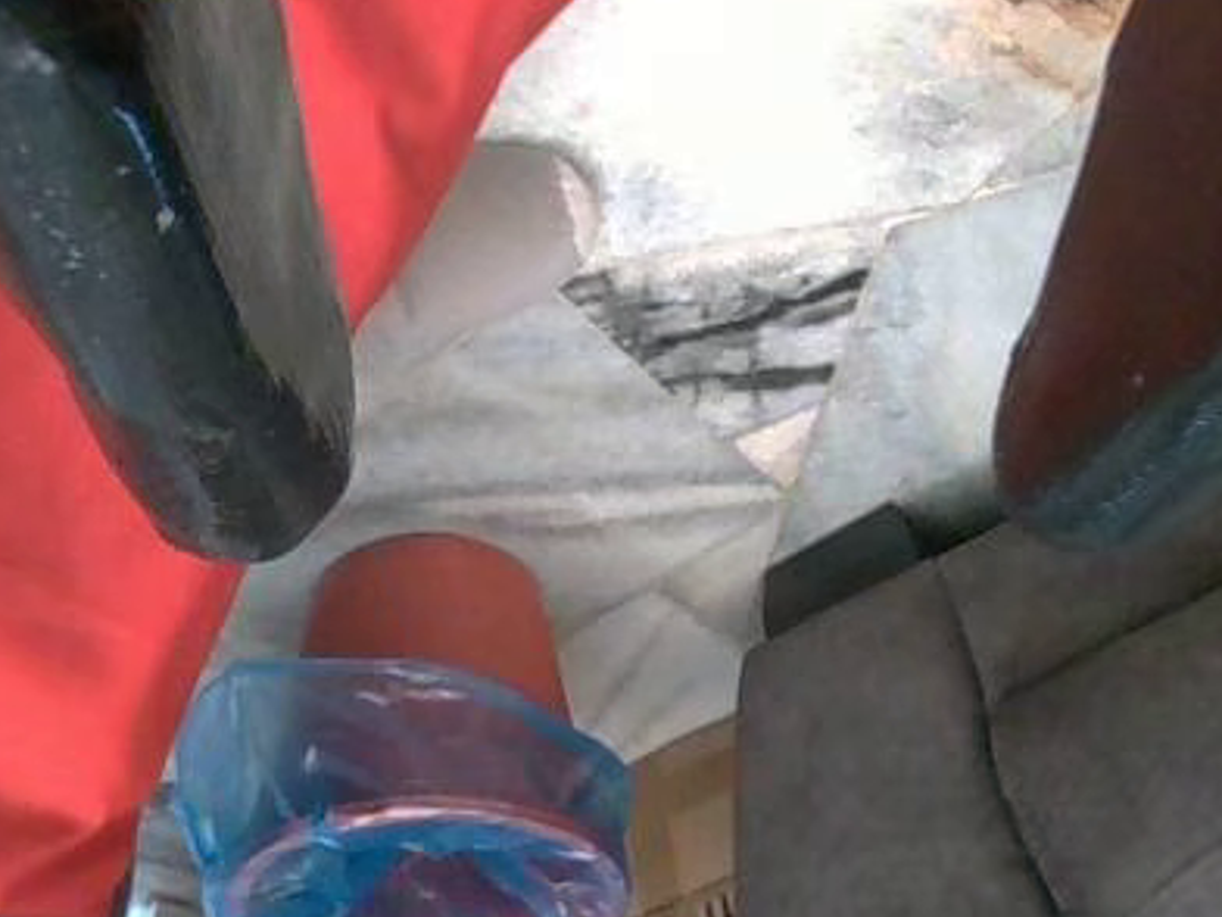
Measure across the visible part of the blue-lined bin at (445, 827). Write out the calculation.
Physical size ≈ 31.4 cm
Endpoints: (174, 820), (626, 833)
Apparent size = sqrt((626 - 174)^2 + (833 - 820)^2) = 452 px
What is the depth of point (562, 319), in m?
0.817
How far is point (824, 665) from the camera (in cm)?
88.9
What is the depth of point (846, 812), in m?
0.820
